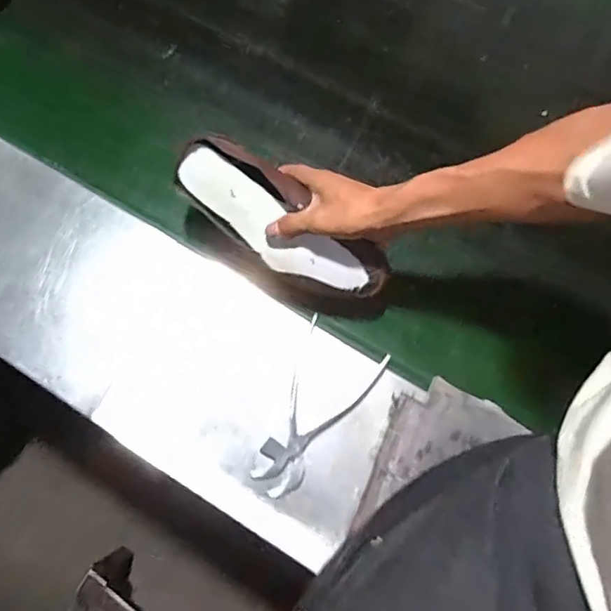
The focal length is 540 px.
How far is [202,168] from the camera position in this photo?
1.910 feet

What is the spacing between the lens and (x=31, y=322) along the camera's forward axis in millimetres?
602

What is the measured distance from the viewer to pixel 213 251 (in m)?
0.682

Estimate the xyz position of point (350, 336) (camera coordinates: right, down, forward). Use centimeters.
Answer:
(5.1, 3.6, 65.6)

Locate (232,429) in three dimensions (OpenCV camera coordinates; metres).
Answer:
(-0.081, 0.133, 0.592)

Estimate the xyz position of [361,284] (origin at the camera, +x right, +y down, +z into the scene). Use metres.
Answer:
(0.060, -0.025, 0.602)

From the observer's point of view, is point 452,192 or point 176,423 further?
point 176,423

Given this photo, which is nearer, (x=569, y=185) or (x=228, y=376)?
(x=569, y=185)

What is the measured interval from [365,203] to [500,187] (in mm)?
126

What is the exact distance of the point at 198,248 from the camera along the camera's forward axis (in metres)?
0.680

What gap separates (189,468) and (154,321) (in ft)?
0.559

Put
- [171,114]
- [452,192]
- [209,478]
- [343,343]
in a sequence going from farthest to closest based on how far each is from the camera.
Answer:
[171,114]
[343,343]
[209,478]
[452,192]

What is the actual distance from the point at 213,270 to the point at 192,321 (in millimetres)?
66

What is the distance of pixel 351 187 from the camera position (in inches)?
21.62

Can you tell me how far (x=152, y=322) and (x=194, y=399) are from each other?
10.5cm

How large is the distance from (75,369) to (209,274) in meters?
0.186

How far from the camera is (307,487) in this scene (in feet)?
1.905

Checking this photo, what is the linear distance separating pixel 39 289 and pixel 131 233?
126 millimetres

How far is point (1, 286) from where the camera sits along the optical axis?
610mm

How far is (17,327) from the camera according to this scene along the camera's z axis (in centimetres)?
59.7

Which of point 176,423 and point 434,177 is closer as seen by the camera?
point 434,177

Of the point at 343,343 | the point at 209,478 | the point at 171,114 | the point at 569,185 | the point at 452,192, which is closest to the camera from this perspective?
the point at 569,185

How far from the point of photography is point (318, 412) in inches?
24.08
